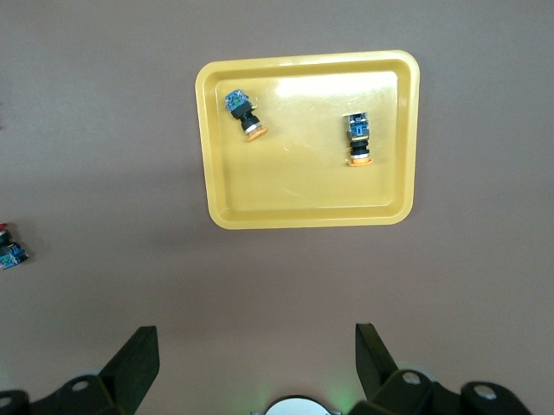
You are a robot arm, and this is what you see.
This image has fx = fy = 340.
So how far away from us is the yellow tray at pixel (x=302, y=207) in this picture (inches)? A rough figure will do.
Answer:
Estimated at 23 in.
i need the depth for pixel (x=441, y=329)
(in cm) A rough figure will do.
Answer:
About 62 cm.
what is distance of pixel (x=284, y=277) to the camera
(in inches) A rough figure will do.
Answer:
The depth is 24 in.
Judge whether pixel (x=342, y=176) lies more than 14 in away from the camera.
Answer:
Yes.
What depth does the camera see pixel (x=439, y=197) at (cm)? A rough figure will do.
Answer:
I'd estimate 55 cm.
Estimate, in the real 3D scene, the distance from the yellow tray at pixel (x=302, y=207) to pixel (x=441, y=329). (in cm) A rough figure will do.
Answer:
Estimated: 35 cm.
